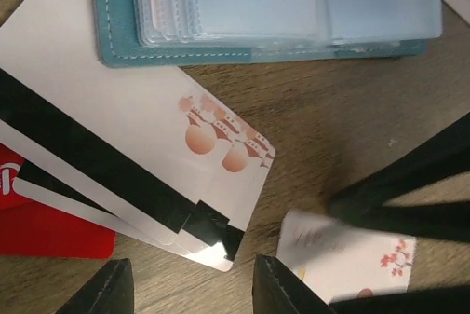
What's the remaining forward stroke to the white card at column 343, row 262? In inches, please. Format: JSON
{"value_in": 2.3}
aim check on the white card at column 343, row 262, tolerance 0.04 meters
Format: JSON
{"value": false}
